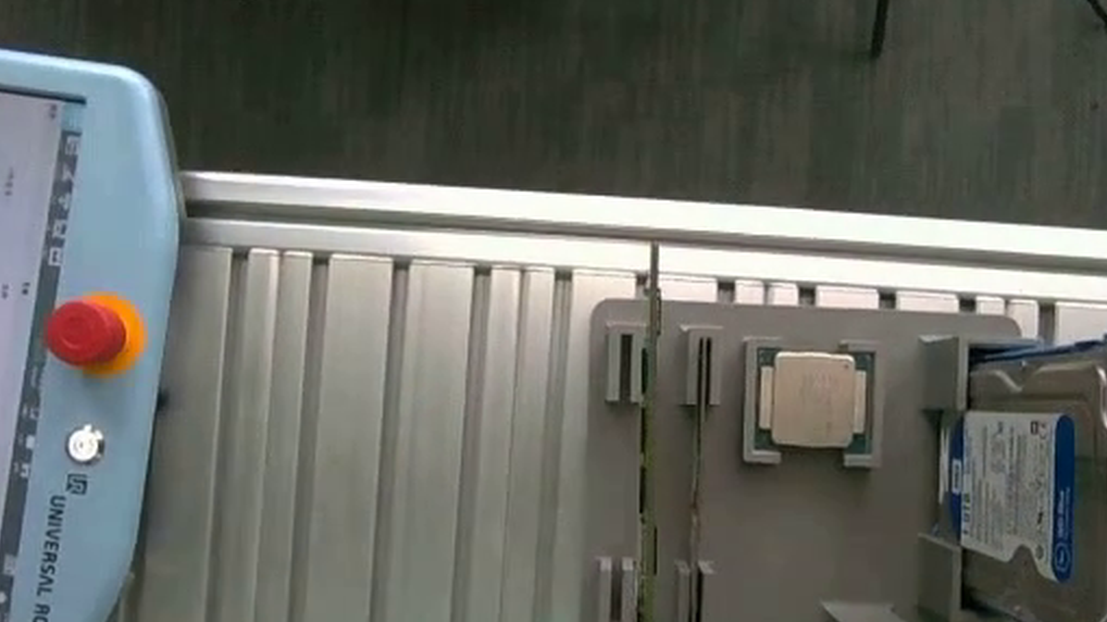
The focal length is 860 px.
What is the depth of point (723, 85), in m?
1.27
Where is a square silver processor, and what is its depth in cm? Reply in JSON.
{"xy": [812, 399], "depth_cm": 39.9}
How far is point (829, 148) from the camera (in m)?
1.27
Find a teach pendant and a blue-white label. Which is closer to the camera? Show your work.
Teach pendant: at (7, 372), depth ≈ 38.5 cm
Blue-white label: at (1040, 512), depth ≈ 31.5 cm
Depths: 31.5 < 38.5
Closer to the camera: blue-white label
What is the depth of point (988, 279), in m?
0.42
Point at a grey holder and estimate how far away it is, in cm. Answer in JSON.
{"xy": [823, 544], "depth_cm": 41.0}
